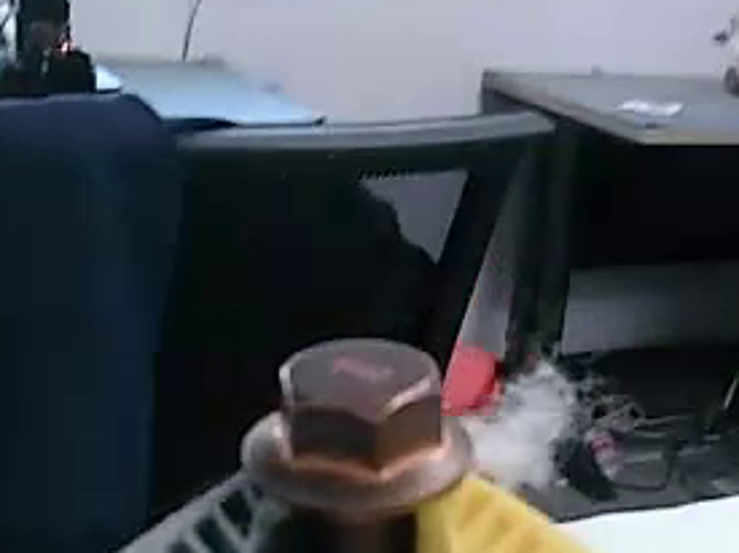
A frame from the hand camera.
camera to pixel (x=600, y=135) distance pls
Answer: About 210.4 cm
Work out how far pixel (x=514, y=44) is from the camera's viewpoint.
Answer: About 229.3 cm
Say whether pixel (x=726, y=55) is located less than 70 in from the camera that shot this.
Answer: No
